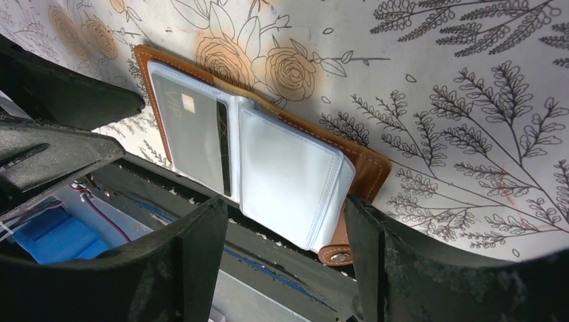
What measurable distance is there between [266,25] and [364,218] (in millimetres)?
90

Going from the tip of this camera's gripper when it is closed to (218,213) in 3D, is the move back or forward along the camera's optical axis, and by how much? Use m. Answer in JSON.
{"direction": "back", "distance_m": 0.020}

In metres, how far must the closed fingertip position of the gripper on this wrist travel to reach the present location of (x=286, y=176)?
0.015

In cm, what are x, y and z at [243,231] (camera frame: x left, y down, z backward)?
(3.9, 6.0, -26.0)

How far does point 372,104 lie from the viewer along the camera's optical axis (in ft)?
0.396

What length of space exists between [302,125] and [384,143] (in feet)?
0.130

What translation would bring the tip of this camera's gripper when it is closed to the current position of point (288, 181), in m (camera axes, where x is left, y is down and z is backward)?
(-0.002, -0.009, -0.011)

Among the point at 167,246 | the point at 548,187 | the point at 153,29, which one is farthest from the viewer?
the point at 153,29

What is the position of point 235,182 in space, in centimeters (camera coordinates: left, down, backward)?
(3.5, 1.2, -19.7)

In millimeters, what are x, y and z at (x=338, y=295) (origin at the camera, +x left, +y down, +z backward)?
(-42, 108, -238)

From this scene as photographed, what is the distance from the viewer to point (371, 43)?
0.106 metres

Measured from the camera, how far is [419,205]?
14.0 centimetres

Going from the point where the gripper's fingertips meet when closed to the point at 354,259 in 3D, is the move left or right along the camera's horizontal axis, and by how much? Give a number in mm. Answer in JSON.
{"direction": "right", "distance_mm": 31}

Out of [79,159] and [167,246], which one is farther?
[79,159]

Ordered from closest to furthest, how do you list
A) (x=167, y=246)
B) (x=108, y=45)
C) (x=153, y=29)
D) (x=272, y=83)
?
(x=167, y=246) < (x=272, y=83) < (x=153, y=29) < (x=108, y=45)

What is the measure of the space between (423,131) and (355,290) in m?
0.151

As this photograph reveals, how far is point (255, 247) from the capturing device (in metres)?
0.270

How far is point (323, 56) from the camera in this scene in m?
0.119

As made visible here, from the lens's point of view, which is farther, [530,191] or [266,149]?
[266,149]

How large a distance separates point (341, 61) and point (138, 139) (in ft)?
0.703

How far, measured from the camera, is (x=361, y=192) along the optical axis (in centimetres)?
14.7

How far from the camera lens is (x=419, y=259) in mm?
68

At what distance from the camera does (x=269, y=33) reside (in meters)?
0.125

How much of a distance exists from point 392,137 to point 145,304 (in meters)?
0.107

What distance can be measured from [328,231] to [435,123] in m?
0.087

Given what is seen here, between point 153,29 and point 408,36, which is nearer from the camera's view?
point 408,36

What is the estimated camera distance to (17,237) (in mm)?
683
